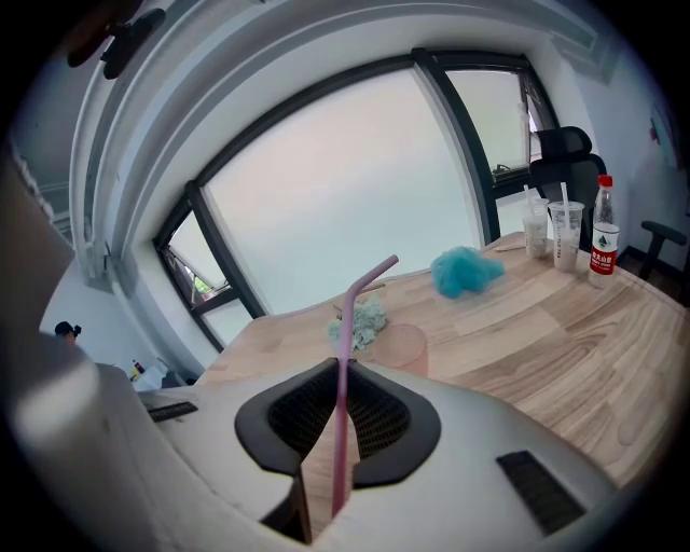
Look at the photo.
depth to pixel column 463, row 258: 13.8 inches.
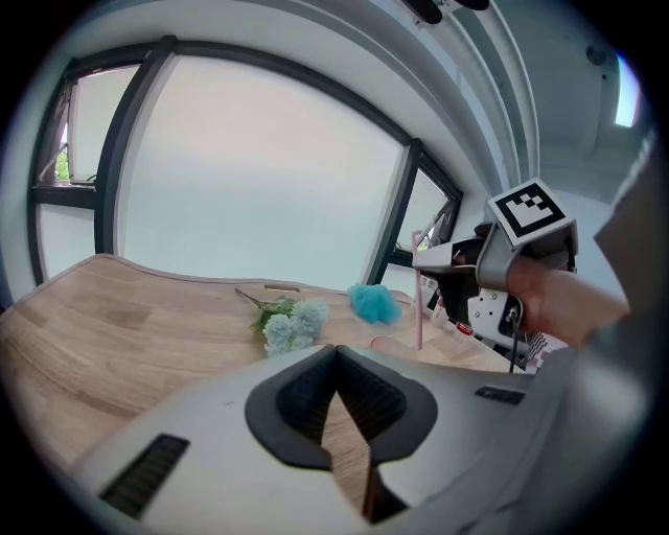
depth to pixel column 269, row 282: 20.2 inches.
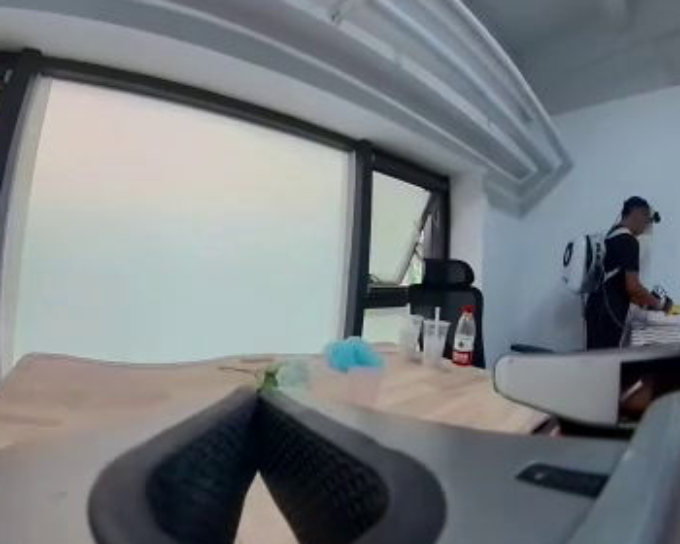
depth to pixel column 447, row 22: 35.4 inches.
